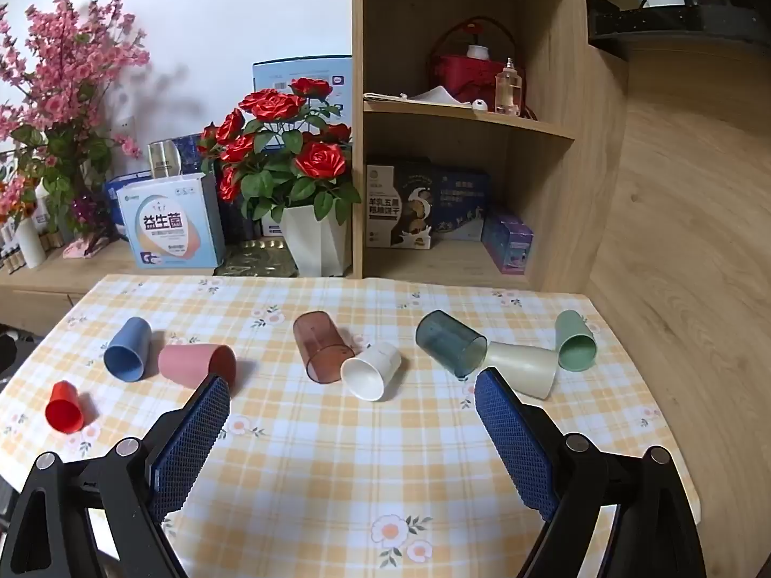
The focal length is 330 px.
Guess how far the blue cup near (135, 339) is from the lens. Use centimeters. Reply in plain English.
Looking through the camera, the blue cup near (135, 339) is about 43.8 cm away.
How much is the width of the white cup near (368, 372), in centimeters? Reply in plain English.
In reality, the white cup near (368, 372) is 5.7 cm wide.
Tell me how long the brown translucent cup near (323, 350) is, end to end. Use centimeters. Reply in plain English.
A ruler laid along the brown translucent cup near (323, 350) would read about 10.5 cm.
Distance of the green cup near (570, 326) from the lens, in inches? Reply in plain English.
The distance from the camera to the green cup near (570, 326) is 17.7 in.
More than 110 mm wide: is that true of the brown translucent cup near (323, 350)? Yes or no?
no
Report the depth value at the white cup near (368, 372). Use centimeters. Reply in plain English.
Looking through the camera, the white cup near (368, 372) is about 43.2 cm away.
